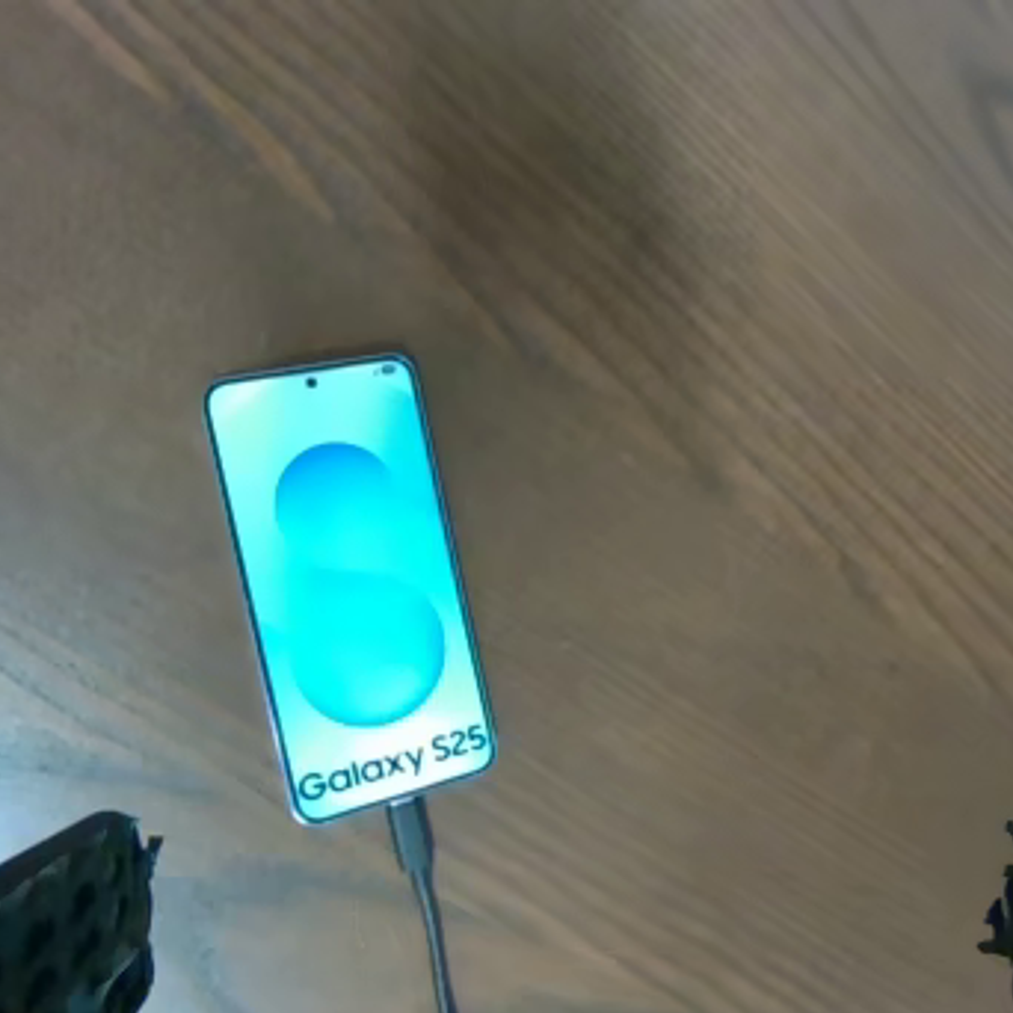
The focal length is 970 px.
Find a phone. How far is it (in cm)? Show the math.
Pixel: (321, 433)
Edges: (304, 368), (399, 799)
Size in the image = sqrt((399 - 304)^2 + (799 - 368)^2) = 441 px
Actual size ≈ 14.4 cm
Depth = focal length * actual size / size in the image = 970 * 14.4 / 441 = 31.7 cm
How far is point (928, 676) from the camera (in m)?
0.425
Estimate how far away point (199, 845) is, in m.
0.300
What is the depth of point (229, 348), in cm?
31.0
